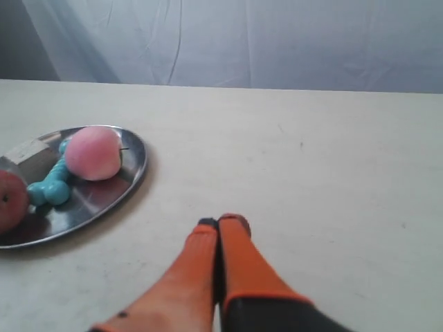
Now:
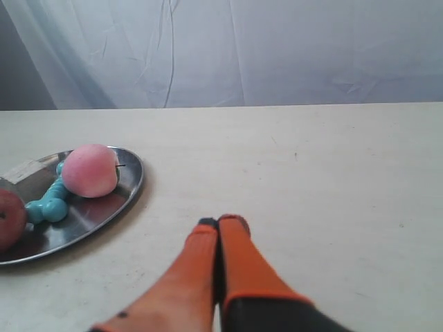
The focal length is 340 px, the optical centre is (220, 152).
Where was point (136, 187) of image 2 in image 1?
[140, 172]
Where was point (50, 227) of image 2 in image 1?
[53, 210]
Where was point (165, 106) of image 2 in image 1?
[169, 82]
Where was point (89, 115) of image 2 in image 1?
[92, 88]
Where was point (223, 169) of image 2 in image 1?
[227, 156]
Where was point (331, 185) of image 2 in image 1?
[337, 181]
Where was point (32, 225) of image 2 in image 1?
[34, 206]
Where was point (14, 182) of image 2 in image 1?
[17, 163]
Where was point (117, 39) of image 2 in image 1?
[121, 9]
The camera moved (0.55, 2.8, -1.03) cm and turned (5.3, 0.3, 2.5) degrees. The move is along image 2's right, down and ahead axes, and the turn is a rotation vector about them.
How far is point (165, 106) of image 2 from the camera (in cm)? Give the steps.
In image 1: (169, 82)
Lens distortion: small
Without the rotation = (169, 82) rotated by (-5.3, -0.3, -2.5) degrees = (166, 116)
Parallax in y = 116 − 106 = 10 px
Pixels from centre = 116 − 152 = -36 px
Depth = (focal length × move down − pixels from centre × move ahead) ÷ parallax = (340 × 2.8 − (-36) × (-1.03)) ÷ 10 = (952 − 37.08) ÷ 10 = 914.92 ÷ 10 = 91.5 cm
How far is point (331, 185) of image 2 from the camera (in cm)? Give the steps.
In image 1: (337, 181)
Lens distortion: small
Without the rotation = (337, 181) rotated by (-5.3, -0.3, -2.5) degrees = (338, 208)
Parallax in y = 208 − 185 = 23 px
Pixels from centre = 208 − 152 = 56 px
Depth = (focal length × move down − pixels from centre × move ahead) ÷ parallax = (340 × 2.8 − 56 × (-1.03)) ÷ 23 = (952 − (-57.68)) ÷ 23 = 1009.68 ÷ 23 = 43.9 cm
